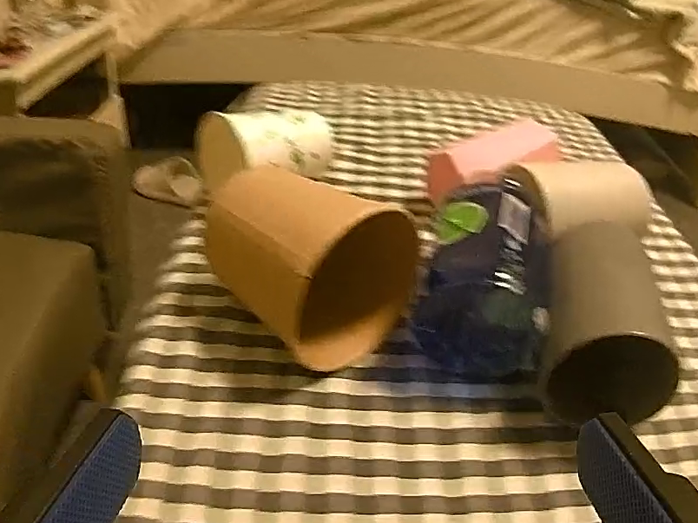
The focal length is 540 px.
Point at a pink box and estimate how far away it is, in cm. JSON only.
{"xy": [480, 157], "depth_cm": 35.9}
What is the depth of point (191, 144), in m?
1.517
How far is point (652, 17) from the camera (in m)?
1.145
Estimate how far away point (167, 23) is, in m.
1.211
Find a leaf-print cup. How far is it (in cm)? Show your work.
Pixel: (292, 138)
Edge pixels: (197, 154), (332, 135)
Span in the image = √((332 − 197)² + (154 − 135)²) = 136 px
True span ≈ 9.9 cm
Depth = focal length × true span ÷ span in the image = 540 × 9.9 ÷ 136 = 39.3 cm
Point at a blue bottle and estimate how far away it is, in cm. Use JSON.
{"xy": [480, 318], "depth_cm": 24.1}
